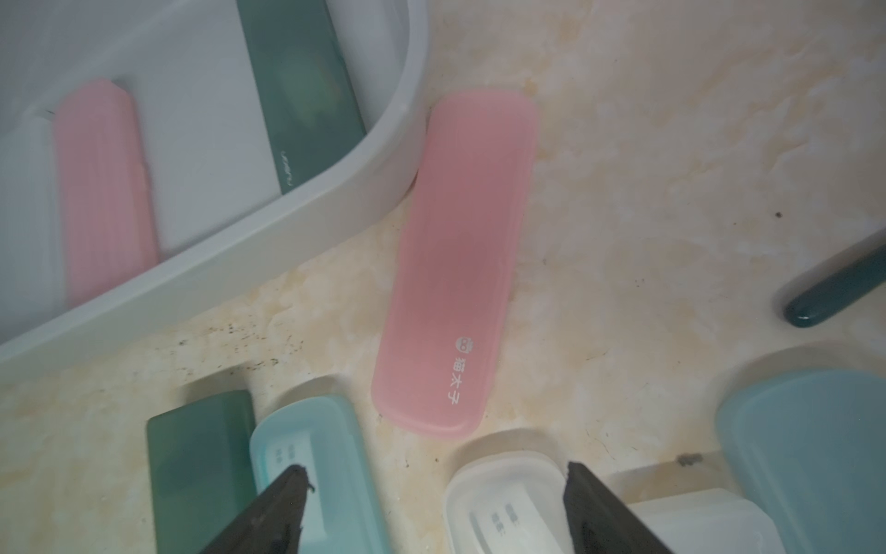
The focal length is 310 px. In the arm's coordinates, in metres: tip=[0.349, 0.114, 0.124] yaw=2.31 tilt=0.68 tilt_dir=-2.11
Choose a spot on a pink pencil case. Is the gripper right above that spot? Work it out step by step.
Pink pencil case: at (456, 268)
Where the gripper would land: (477, 409)
Error right in the picture ≈ -0.013 m
Error up in the picture ≈ 0.085 m
Picture right, in the arm's axes = (cos(yaw), sin(yaw)) = (cos(2.31), sin(2.31)) = (-0.674, 0.739)
Picture up, in the arm's axes = (-sin(yaw), cos(yaw)) = (-0.739, -0.674)
Move = error right × picture right + error up × picture up = -0.013 × (-0.674, 0.739) + 0.085 × (-0.739, -0.674) = (-0.054, -0.067) m
Target = tip + move = (0.349, 0.114) + (-0.054, -0.067) = (0.295, 0.047) m
Distance to move = √((-0.054)² + (-0.067)²) = 0.086 m
Lined up (within 0.02 m)? 0.086 ≥ 0.02, so no
